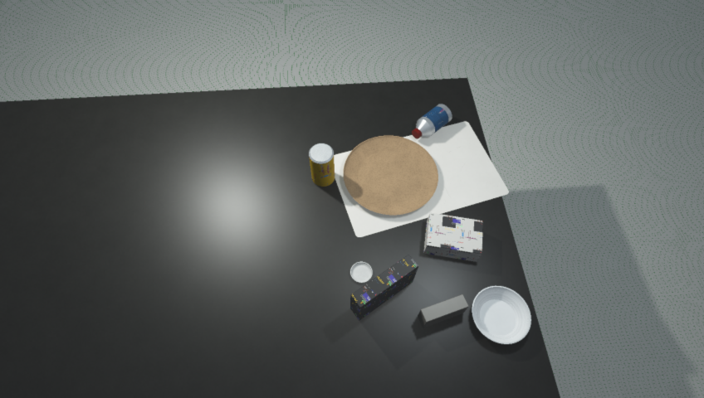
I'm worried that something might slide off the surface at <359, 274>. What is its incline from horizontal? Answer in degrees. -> 1°
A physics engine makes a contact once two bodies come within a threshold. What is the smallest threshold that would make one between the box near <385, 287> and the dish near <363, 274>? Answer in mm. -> 30 mm
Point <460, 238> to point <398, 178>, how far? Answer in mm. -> 257 mm
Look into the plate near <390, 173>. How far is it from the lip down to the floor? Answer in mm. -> 16 mm
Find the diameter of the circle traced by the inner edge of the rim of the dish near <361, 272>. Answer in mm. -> 53 mm
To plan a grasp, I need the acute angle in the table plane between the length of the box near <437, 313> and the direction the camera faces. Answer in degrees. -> 70°
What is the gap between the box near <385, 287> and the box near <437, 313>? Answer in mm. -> 73 mm
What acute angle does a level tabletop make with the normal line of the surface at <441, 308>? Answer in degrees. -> 90°
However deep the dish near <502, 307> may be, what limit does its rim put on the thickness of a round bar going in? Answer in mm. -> 133 mm
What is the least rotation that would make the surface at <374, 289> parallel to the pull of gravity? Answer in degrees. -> 90°
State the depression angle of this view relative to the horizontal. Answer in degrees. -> 60°
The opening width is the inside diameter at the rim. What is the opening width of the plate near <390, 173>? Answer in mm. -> 267 mm
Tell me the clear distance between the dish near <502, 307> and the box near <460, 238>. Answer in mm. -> 78 mm
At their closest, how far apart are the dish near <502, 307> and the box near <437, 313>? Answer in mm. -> 13 mm
